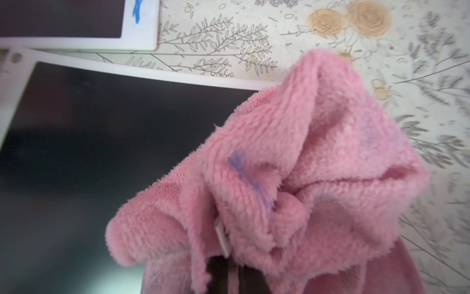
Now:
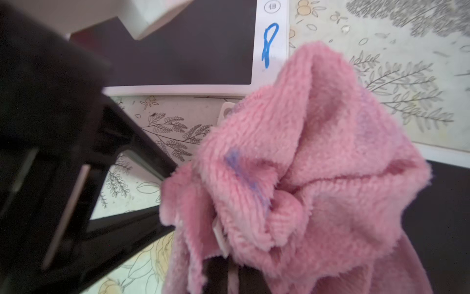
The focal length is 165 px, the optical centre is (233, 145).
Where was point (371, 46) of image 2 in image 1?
[227, 10]
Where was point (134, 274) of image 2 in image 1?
out of view
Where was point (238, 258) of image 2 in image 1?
moved
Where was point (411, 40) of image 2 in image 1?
[255, 7]
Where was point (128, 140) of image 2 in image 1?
moved
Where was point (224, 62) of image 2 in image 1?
[92, 15]
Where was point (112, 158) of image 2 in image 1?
moved
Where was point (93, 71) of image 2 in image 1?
moved
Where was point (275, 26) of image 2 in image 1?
out of view
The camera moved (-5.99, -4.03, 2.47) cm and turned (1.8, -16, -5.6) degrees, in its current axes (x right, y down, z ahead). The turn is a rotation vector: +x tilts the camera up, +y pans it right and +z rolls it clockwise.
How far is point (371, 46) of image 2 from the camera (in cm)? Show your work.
In image 1: (227, 10)
Lens distortion: small, but non-square pixels can throw off triangulation
Depth ≈ 13.1 cm
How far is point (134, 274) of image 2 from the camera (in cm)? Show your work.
In image 1: out of view, so can't triangulate
Depth ≈ 11.6 cm
